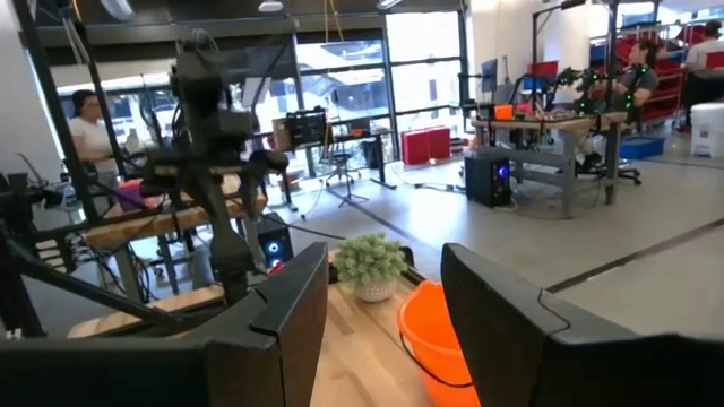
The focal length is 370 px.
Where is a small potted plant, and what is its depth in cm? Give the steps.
Location: (370, 265)
Edges: (339, 278), (403, 259)
Span in the image = √((403 - 339)² + (278 - 259)²) = 67 px
Physical span ≈ 13.6 cm
Distance from the camera = focal length · physical span / span in the image = 370 · 13.6 / 67 = 75.1 cm
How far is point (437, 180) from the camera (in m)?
4.98
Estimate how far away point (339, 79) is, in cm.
508.5
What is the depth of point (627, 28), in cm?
414.9
